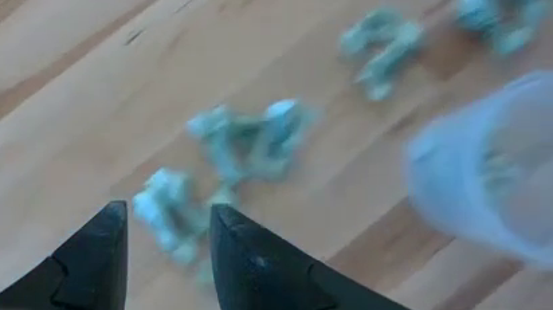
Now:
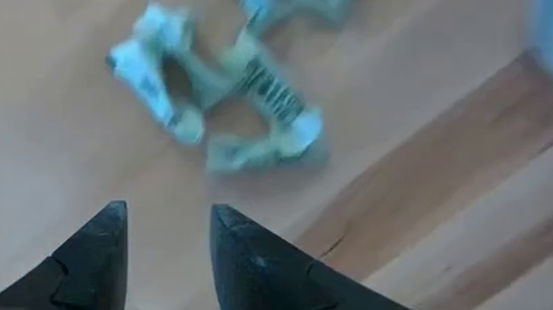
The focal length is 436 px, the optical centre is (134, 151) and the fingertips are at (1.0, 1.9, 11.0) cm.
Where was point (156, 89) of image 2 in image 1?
[163, 226]
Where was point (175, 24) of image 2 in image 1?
[176, 182]
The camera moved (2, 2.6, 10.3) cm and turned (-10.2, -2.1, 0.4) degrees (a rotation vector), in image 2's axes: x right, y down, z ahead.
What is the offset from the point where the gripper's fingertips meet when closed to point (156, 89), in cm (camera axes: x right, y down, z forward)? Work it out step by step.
Match in image 1: (163, 226)
Lens distortion: small
With the camera's turn undone = (163, 226) rotated by (10.2, 2.1, -0.4) degrees = (179, 147)
Disparity in y = 147 - 89 = 58 px
Pixels from centre = 147 - 151 = -4 px
Depth = (focal length * move down - pixels from centre * move ahead) / disparity = (436 * 2.6 - (-4) * 10.3) / 58 = (1133.6 - (-41.2)) / 58 = 1174.8 / 58 = 20.3 cm
Right of the camera = (x - centre x) * depth / focal length = (156 - 134) * 20.3 / 436 = 1.0 cm
Down from the camera = (y - centre y) * depth / focal length = (89 - 151) * 20.3 / 436 = -2.9 cm
From the fingertips = (right, down, depth) - fingertips = (1.0, -2.9, 20.3) - (1.0, 1.9, 11.0) = (0.0, -4.8, 9.3) cm
Between the fingers? no
